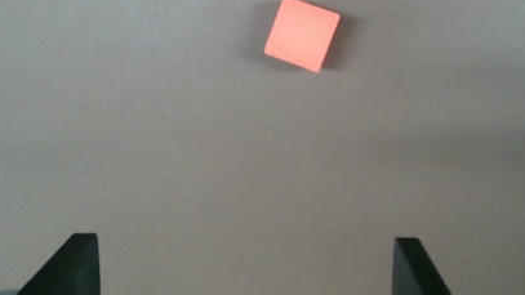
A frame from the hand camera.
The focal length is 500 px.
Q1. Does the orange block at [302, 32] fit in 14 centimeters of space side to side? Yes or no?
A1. Yes.

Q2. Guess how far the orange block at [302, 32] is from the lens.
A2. 508 millimeters.

